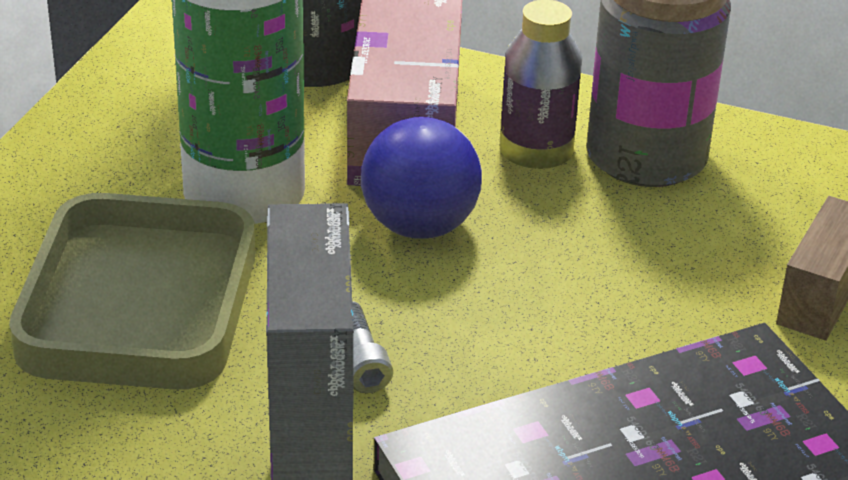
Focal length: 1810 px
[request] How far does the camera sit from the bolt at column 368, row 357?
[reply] About 38.3 inches
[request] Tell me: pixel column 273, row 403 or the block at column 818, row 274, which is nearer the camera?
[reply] Pixel column 273, row 403
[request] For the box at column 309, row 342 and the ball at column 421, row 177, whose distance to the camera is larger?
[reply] The ball
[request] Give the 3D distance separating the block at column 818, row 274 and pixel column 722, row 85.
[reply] About 25.0 inches
